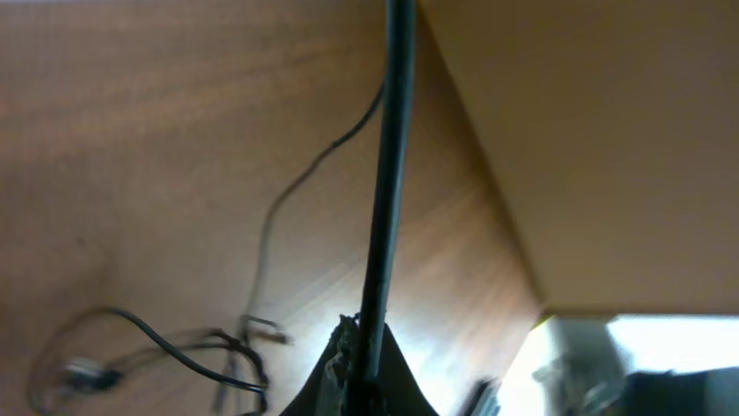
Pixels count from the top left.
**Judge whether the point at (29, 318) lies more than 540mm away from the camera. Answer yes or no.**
No.

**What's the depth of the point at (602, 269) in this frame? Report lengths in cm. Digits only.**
82.6

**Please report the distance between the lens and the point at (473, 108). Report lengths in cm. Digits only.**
86.3

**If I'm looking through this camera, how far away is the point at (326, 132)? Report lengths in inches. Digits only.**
22.3

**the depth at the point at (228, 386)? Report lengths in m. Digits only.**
0.394

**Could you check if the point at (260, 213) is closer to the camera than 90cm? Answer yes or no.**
Yes.

